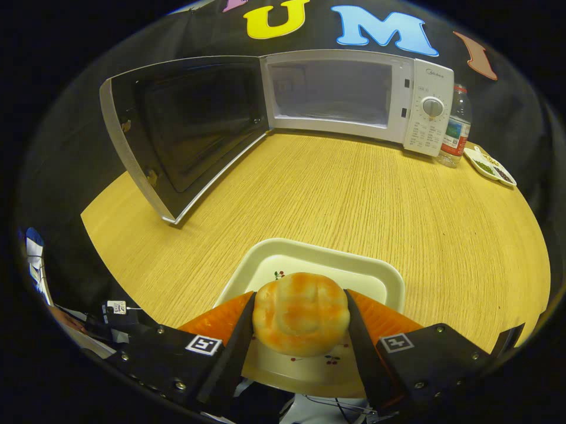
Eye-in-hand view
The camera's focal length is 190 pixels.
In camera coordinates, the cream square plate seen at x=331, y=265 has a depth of 0.17 m.
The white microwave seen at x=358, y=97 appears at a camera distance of 0.29 m.
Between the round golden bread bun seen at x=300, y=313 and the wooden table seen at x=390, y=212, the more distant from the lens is the wooden table.
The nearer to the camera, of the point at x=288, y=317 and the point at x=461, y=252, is the point at x=288, y=317.
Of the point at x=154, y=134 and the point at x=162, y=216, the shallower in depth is the point at x=154, y=134.
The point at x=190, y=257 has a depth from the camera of 0.21 m.
